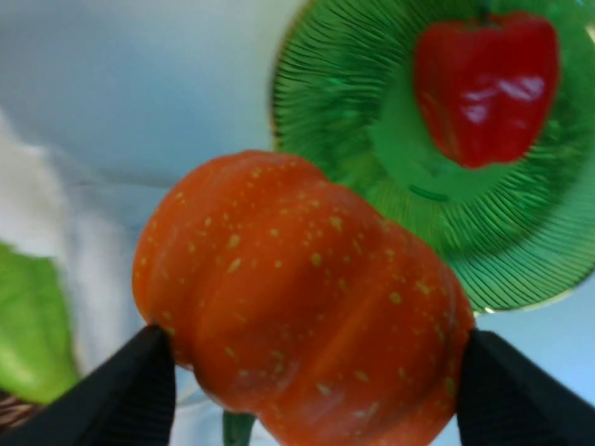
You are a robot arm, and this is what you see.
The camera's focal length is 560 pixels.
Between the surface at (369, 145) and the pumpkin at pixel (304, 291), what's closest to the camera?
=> pumpkin at pixel (304, 291)
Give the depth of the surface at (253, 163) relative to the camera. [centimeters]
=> 11.7
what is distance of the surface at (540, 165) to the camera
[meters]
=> 0.372
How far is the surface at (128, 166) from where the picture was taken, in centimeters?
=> 33.0
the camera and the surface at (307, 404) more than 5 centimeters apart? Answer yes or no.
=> yes
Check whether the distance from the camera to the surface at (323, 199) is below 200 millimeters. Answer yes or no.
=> yes
